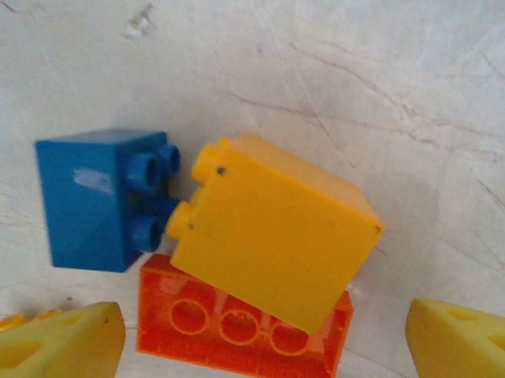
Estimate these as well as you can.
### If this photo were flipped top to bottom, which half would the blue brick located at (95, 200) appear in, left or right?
left

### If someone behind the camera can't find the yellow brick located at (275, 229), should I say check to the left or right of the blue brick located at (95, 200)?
right

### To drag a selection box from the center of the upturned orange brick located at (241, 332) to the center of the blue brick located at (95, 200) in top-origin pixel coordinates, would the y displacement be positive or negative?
negative

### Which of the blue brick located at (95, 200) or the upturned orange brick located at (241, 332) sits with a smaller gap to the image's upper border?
the blue brick

